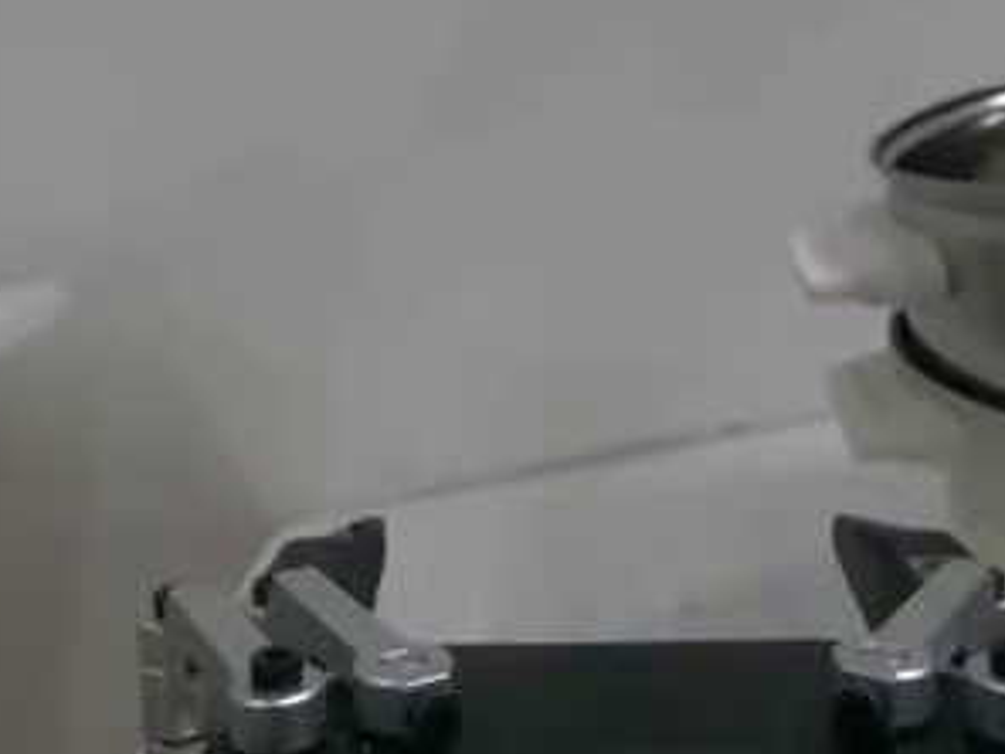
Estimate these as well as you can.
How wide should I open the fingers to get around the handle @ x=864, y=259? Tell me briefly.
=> It's about 0.046 m across.
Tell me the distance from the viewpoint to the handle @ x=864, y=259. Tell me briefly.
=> It's 0.385 m away.
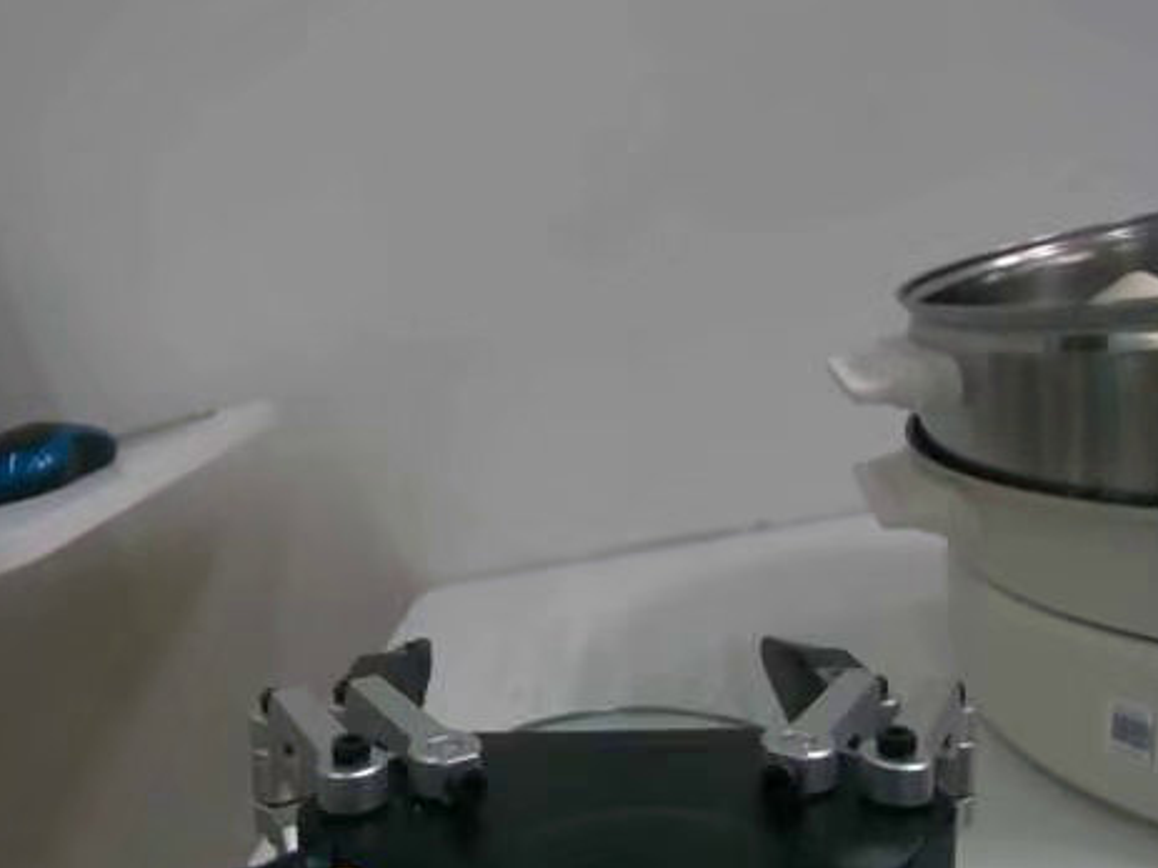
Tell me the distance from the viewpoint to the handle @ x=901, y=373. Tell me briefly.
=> It's 0.364 m away.
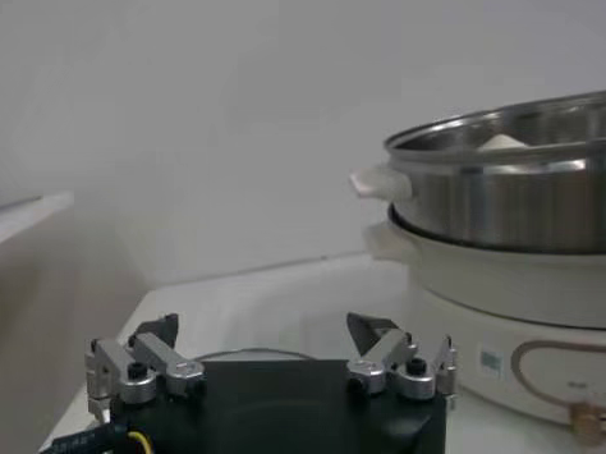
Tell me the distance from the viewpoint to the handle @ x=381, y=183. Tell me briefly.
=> It's 0.377 m away.
